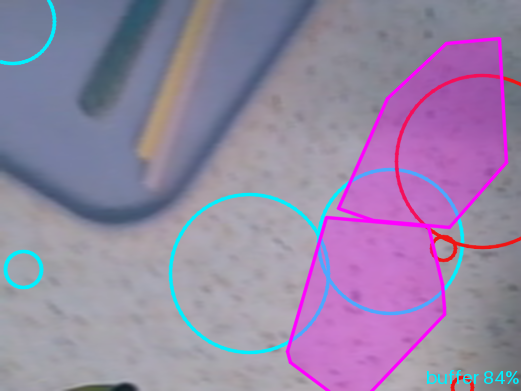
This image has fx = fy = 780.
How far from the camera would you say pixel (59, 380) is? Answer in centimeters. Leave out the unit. 34.0
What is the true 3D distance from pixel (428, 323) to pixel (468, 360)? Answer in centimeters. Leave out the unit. 2.3
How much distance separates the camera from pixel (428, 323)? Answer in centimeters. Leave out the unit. 34.0
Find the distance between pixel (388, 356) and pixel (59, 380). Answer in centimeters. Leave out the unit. 13.6
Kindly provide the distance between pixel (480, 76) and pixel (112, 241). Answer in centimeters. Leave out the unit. 18.5
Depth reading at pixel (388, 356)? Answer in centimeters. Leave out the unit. 33.8
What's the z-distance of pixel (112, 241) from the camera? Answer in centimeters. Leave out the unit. 35.1
